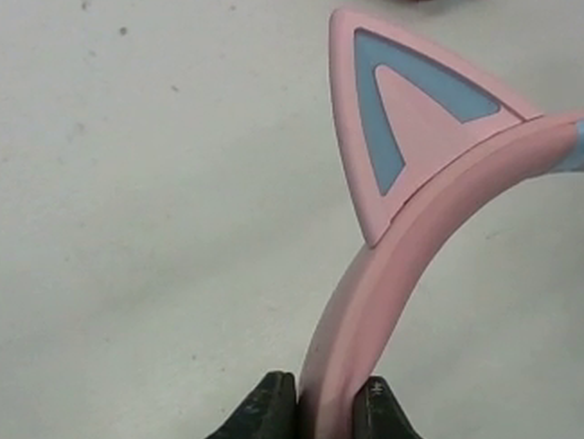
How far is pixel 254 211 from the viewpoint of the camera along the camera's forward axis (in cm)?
40.1

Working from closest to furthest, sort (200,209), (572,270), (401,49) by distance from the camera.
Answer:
(401,49)
(200,209)
(572,270)

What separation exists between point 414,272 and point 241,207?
0.270 meters

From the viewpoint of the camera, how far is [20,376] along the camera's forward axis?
0.337 m

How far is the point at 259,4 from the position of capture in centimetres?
46.3

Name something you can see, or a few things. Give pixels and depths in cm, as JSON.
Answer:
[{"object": "pink headband", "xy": [392, 259], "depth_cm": 13.2}]

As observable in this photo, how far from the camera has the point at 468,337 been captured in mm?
395

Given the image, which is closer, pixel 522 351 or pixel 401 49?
pixel 401 49

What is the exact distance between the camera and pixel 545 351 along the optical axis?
0.402 meters

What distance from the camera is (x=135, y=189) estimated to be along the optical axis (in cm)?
39.1

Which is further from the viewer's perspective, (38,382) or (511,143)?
(38,382)

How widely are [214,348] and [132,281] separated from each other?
0.179 feet

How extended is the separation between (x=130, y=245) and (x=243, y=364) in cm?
8.6

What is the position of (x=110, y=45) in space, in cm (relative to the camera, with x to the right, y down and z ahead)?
(-10.3, -9.8, 42.7)

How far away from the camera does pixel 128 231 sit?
1.247ft

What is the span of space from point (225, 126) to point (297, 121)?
44 millimetres

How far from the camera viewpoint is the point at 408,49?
0.494 ft

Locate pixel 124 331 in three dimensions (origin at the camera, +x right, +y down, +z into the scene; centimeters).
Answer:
(-8.4, 5.7, 35.6)
